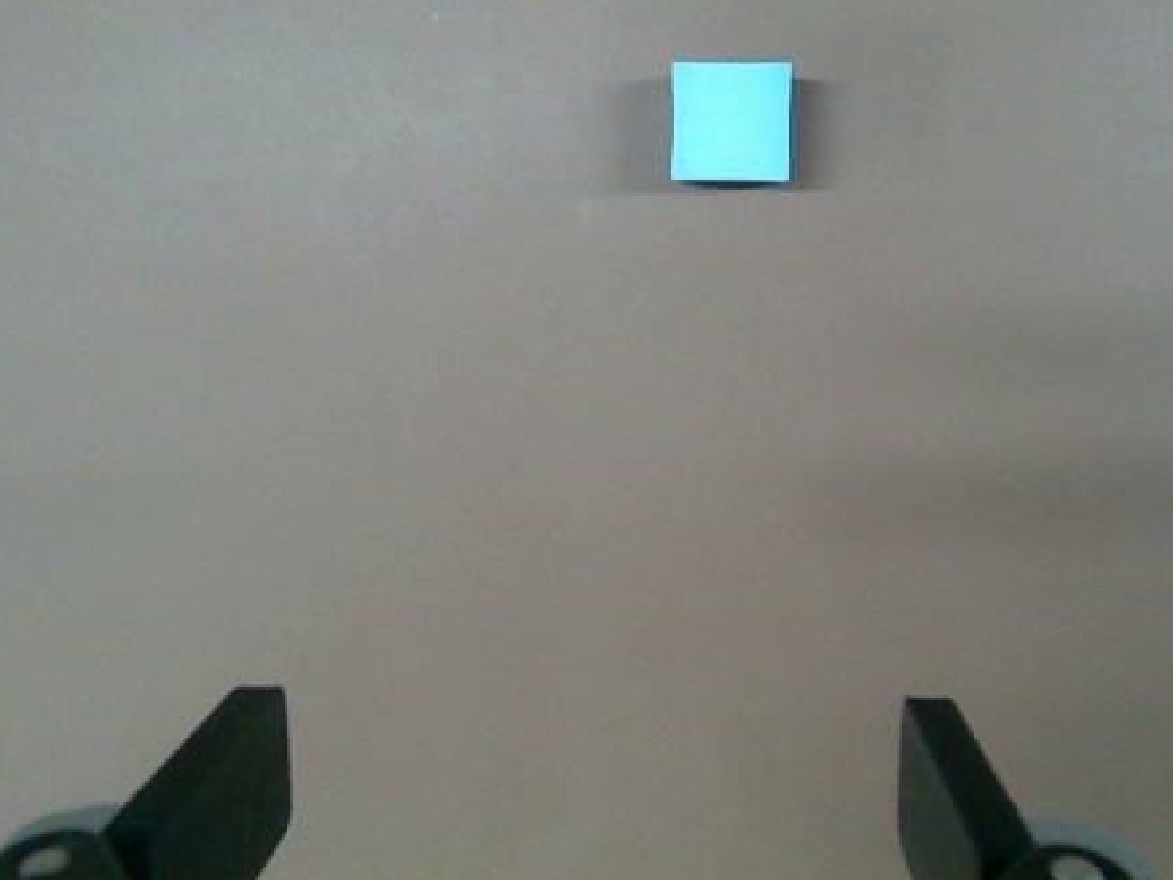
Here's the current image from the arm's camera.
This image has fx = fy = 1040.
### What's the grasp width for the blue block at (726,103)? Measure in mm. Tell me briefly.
The physical width of the blue block at (726,103) comes out to 59 mm.

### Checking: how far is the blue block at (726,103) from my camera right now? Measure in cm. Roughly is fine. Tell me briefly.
The camera sees the blue block at (726,103) at a depth of 53 cm.

